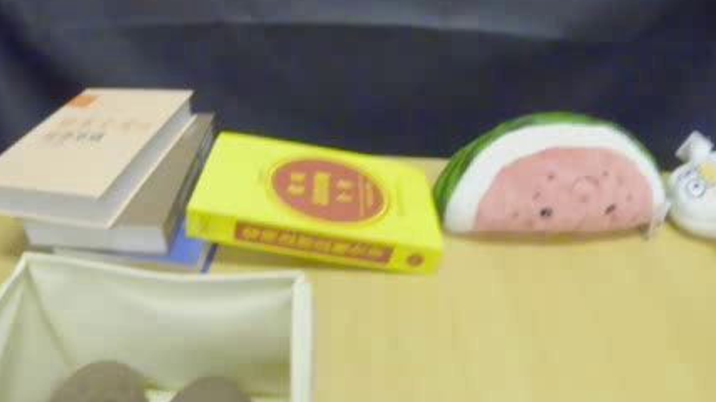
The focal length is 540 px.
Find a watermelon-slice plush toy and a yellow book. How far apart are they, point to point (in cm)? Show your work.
Watermelon-slice plush toy: pixel (554, 178), depth ≈ 55.0 cm
Yellow book: pixel (318, 203), depth ≈ 55.9 cm
Gap in the image plane ≈ 26.2 cm
Depth gap = 55.9 - 55.0 = 0.9 cm
Straight-line distance = √(gap in the image plane² + depth gap²) = √(26.2² + 0.9²) = 26.2 cm
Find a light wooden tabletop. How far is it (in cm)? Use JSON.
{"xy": [641, 376], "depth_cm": 40.5}
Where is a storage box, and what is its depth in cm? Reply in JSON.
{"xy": [132, 300], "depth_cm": 31.3}
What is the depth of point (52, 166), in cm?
51.0
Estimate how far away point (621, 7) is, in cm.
71.2
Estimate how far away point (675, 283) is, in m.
0.510
